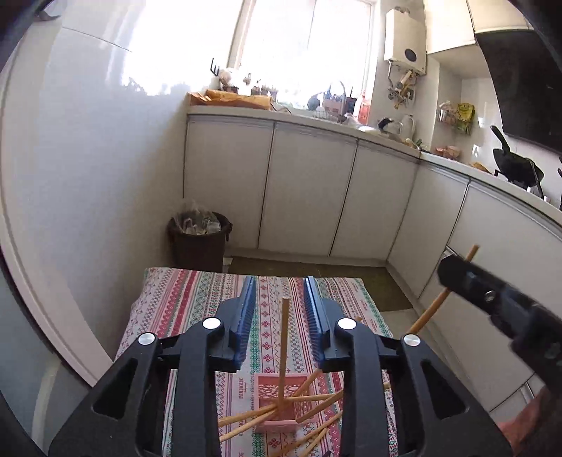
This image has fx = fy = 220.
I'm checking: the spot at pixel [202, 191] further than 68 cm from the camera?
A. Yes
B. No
A.

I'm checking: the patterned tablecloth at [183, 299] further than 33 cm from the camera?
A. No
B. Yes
B.

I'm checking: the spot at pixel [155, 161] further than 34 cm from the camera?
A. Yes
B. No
A.

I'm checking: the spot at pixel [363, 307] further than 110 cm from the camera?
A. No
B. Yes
A.

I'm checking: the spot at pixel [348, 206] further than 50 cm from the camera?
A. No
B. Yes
B.

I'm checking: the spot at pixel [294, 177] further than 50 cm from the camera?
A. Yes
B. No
A.

